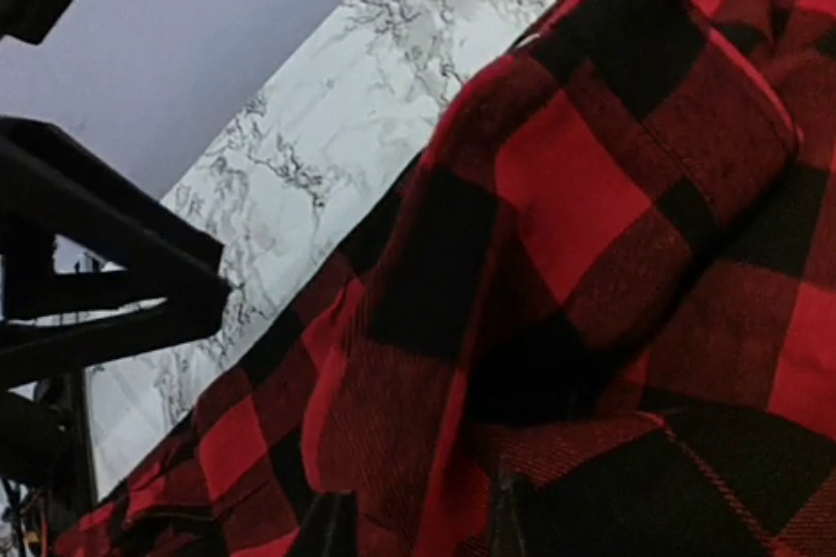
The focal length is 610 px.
[INFO] gripper tip distance to the cloth @ (657, 317): 9.9 centimetres
